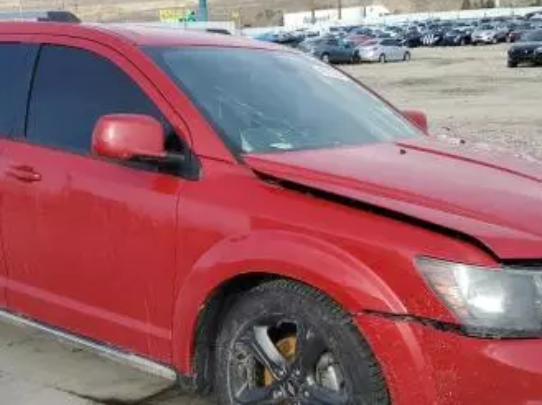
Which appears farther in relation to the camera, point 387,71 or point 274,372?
point 387,71

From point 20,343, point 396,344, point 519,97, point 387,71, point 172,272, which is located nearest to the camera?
point 396,344

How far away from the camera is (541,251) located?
2.91 m

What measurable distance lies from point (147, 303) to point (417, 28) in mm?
70978

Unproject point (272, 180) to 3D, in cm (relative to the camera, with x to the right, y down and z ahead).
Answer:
(1, -8, 336)

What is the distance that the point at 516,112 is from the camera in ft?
56.5

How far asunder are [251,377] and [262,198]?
2.28 ft

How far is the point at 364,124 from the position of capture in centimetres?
422

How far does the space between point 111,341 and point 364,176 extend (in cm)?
134

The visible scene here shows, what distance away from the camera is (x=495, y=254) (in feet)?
9.47

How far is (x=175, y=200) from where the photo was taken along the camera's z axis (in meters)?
3.55

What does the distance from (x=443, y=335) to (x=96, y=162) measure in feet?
5.56

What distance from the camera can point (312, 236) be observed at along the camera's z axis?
316cm

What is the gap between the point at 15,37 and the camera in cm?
443

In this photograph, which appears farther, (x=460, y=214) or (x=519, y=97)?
(x=519, y=97)

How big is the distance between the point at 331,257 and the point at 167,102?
105 centimetres

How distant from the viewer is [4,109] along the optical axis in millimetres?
4341

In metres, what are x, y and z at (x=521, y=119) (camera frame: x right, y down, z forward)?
(4.31, -1.42, 15.97)

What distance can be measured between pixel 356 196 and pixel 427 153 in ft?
2.61

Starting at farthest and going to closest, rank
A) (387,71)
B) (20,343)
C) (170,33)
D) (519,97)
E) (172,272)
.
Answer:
1. (387,71)
2. (519,97)
3. (20,343)
4. (170,33)
5. (172,272)

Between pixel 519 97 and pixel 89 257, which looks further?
pixel 519 97

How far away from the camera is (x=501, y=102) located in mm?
19541

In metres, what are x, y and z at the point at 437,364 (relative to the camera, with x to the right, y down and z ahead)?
(0.53, 0.52, 2.91)
